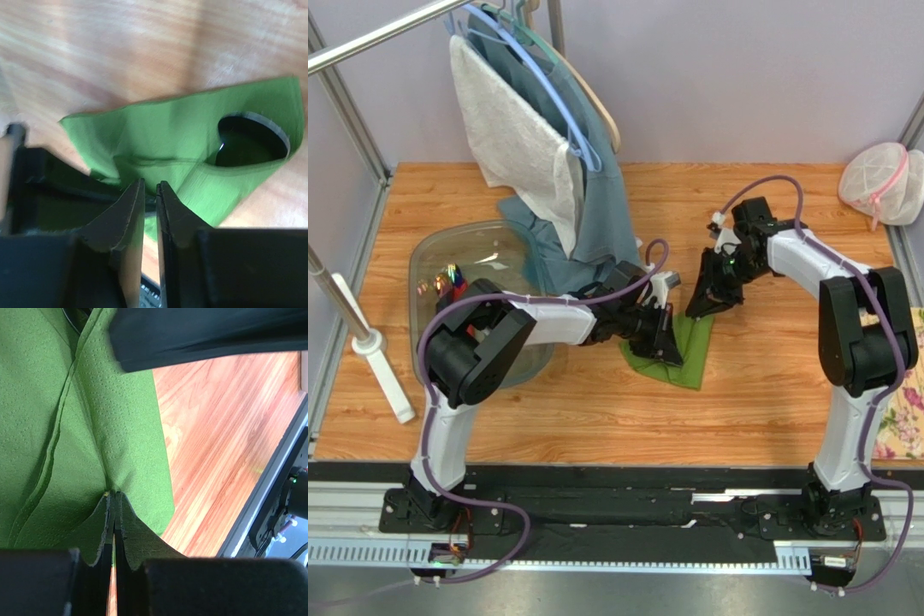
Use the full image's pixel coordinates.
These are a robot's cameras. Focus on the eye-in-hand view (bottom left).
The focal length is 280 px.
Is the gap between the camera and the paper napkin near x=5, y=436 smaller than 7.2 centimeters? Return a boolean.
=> False
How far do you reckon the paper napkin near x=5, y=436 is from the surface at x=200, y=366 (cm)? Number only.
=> 13.9
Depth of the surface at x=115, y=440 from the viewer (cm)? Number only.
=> 13.5
